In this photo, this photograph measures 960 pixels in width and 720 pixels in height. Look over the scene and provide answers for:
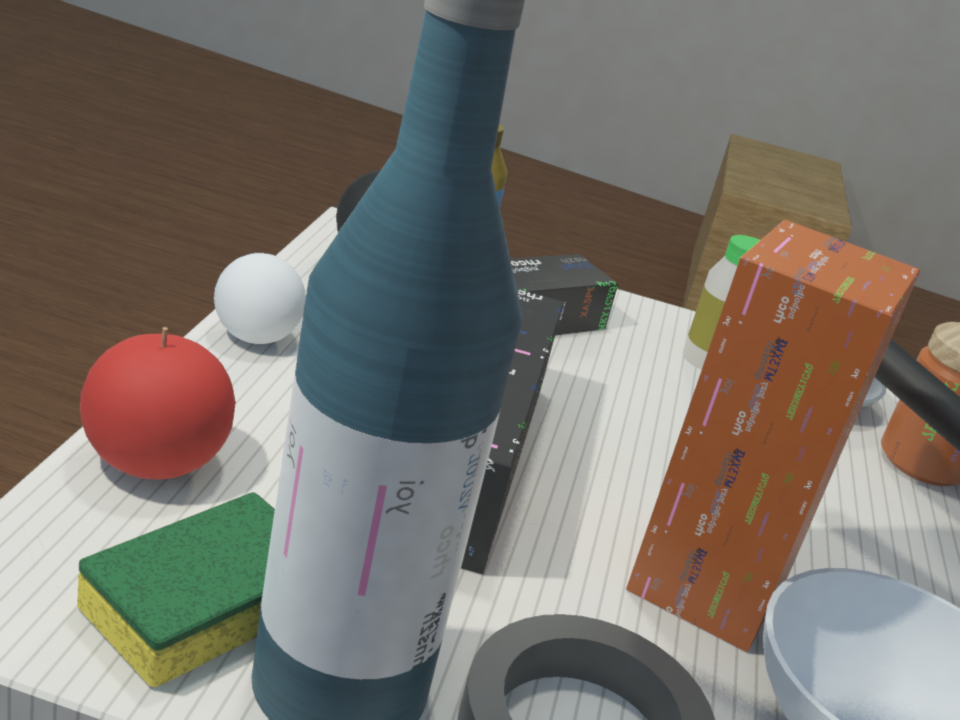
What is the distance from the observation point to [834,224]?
2.668m

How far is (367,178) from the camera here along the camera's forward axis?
81.4 centimetres

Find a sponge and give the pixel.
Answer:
[181,588]

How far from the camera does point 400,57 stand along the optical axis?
3870mm

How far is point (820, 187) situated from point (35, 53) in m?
2.563

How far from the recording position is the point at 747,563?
0.531m

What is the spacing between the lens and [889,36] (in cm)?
325.1

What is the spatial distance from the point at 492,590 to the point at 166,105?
3.277 m

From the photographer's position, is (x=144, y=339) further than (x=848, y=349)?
Yes

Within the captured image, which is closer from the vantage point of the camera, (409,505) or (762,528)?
(409,505)

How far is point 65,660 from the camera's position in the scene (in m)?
0.458

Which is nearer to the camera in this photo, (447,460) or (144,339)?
(447,460)

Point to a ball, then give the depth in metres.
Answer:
[260, 298], 0.676 metres

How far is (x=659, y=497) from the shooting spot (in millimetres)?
542

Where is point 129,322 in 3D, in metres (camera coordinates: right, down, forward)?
(-0.731, -0.078, 2.329)

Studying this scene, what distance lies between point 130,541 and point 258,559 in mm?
56

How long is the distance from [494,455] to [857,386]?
16.7cm

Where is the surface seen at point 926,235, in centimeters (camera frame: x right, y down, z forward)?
(136.7, -38.1, 342.1)

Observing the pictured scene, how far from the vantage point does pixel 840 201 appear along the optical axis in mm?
2823
